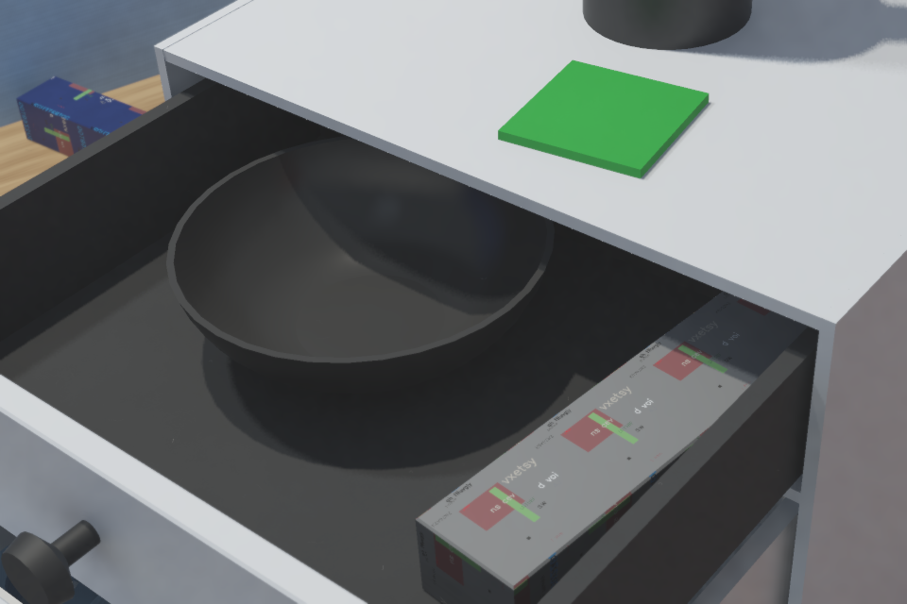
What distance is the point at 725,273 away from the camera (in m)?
0.546

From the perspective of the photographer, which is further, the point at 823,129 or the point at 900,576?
the point at 900,576

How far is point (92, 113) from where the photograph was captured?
4.100 ft

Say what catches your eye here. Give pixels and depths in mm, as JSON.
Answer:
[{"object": "box", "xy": [593, 459], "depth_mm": 539}]

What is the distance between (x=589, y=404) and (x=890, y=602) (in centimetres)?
24.2

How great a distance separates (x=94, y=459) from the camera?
1.640 feet

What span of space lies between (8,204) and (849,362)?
1.134 ft

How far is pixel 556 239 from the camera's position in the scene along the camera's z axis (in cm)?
70.5

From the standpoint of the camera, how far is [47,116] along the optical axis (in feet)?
4.141

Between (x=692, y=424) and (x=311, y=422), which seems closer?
(x=692, y=424)

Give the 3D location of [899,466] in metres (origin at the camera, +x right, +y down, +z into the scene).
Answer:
(0.186, 0.069, 0.646)

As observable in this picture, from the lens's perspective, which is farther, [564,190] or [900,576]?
[900,576]

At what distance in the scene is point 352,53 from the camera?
68.6 cm

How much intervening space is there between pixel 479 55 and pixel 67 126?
2.165 feet

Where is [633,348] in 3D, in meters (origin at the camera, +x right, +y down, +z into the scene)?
(0.075, 0.019, 0.641)

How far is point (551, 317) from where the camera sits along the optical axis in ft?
2.166

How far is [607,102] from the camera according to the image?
632mm

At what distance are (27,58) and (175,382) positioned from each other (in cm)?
74.3
